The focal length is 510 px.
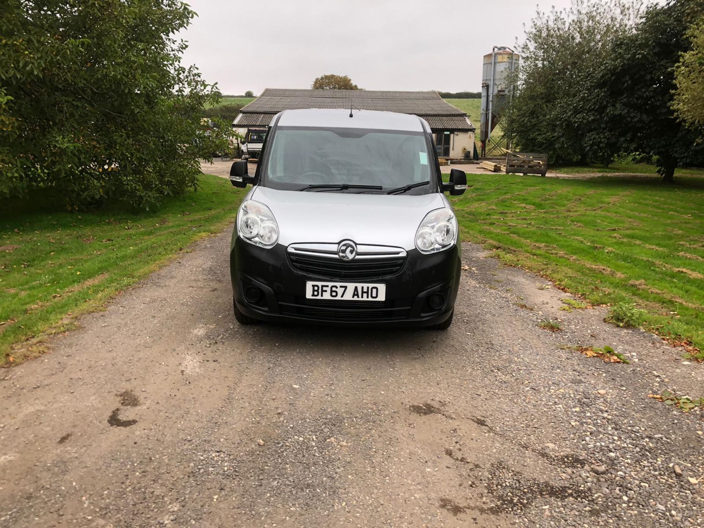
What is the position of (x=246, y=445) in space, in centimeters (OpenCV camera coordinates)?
(-63, 108, 304)

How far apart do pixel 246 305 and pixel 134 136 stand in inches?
418

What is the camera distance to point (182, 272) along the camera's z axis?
23.7ft

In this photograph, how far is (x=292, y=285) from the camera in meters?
4.12

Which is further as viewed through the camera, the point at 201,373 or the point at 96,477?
the point at 201,373

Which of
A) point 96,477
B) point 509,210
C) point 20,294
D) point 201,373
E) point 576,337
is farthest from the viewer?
point 509,210

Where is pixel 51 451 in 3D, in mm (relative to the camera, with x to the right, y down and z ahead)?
(-1704, 1065, 2889)

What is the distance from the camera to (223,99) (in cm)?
1788

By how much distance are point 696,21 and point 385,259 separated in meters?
18.2

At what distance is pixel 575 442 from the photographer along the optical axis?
126 inches

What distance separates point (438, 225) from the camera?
442 cm

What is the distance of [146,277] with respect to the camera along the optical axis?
271 inches

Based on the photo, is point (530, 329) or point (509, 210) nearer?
point (530, 329)

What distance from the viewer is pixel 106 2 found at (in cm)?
1158

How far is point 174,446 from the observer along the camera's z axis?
2994mm

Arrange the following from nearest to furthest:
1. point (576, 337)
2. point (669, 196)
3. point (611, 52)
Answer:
1. point (576, 337)
2. point (669, 196)
3. point (611, 52)

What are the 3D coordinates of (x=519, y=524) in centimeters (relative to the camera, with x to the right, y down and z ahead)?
(81, 126, 247)

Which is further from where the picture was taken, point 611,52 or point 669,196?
point 611,52

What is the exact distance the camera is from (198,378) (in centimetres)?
388

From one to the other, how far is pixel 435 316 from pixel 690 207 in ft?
52.2

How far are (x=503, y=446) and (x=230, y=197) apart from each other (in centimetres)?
1752

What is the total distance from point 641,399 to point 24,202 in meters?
16.4

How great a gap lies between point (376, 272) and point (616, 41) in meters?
26.4
